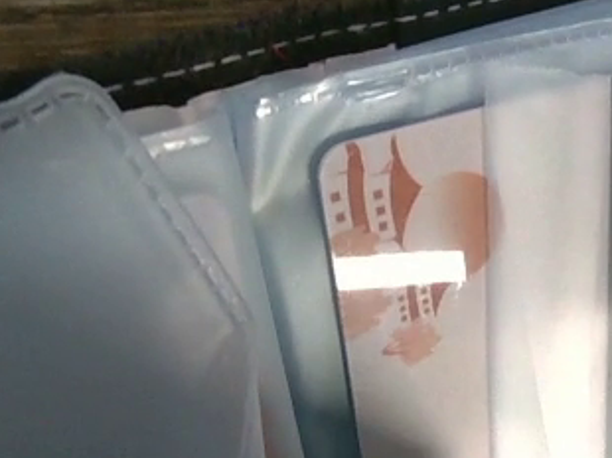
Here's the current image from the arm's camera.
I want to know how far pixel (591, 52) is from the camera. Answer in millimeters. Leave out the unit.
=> 82
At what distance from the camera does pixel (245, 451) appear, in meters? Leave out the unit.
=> 0.066
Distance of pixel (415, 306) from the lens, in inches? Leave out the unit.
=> 3.2
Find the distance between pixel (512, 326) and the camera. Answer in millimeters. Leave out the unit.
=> 88
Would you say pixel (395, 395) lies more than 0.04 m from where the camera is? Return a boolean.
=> True
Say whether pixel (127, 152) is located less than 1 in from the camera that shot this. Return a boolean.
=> False
